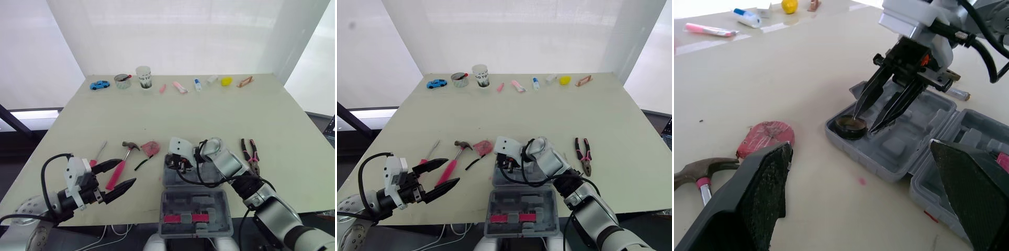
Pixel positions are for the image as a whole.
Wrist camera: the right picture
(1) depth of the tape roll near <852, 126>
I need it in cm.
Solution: 26.2 centimeters
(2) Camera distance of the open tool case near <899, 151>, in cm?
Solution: 24.7 centimeters
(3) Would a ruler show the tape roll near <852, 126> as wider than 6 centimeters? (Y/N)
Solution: N
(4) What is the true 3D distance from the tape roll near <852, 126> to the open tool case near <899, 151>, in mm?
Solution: 66 millimeters
